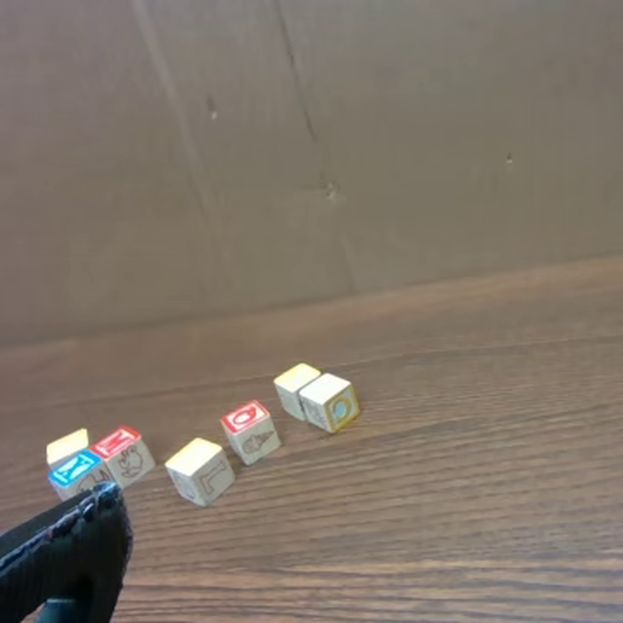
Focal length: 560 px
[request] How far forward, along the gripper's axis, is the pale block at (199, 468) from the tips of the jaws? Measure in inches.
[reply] approx. 8.9 in
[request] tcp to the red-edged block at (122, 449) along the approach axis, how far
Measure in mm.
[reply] approx. 263 mm
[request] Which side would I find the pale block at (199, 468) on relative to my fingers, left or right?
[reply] left
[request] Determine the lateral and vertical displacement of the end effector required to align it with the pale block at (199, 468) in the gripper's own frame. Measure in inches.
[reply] 5.3 in to the left; 7.2 in down
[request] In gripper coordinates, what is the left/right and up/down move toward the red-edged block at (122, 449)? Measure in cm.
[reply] 20.7 cm to the left; 19.8 cm down
